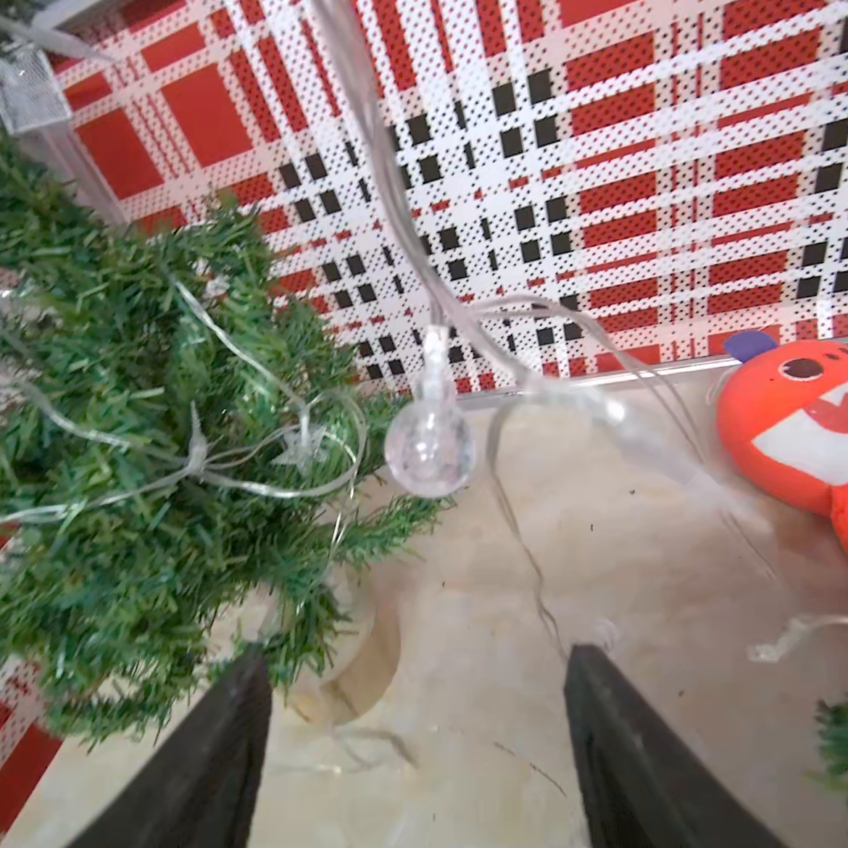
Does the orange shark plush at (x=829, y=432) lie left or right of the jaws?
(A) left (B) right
B
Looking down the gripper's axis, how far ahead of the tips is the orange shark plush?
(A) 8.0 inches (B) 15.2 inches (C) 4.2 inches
A
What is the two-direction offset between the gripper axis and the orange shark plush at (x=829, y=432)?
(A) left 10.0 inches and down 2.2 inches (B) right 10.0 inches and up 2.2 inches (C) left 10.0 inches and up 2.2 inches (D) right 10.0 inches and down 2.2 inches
D
